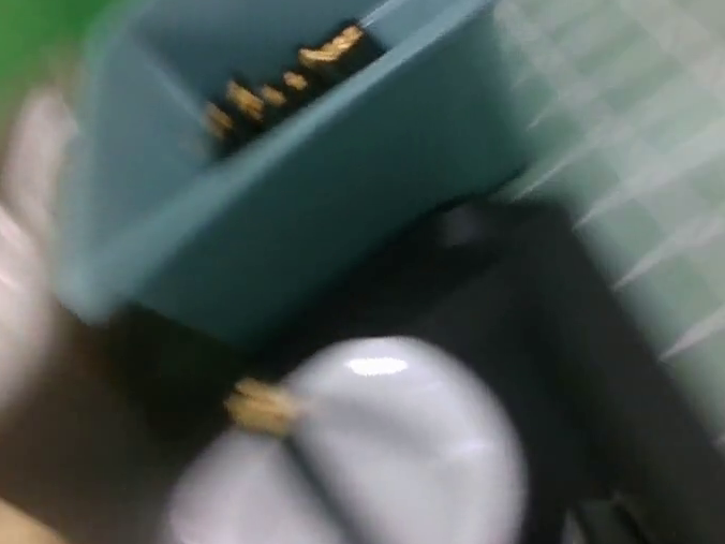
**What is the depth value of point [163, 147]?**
Close to 564 mm.

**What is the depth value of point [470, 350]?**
Close to 356 mm.

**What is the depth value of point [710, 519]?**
Close to 220 mm.

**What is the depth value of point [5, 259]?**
Close to 551 mm.

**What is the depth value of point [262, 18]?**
Close to 622 mm.

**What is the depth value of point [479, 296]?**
Close to 371 mm.

